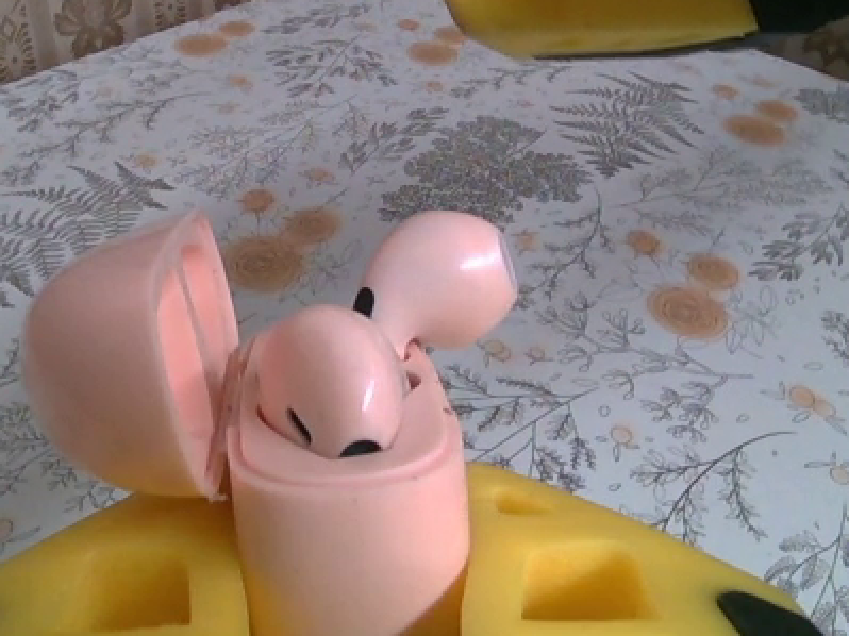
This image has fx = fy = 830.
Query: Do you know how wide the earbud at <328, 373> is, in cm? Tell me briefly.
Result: About 1.2 cm across.
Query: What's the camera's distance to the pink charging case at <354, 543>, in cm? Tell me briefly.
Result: The depth is 6.2 cm.
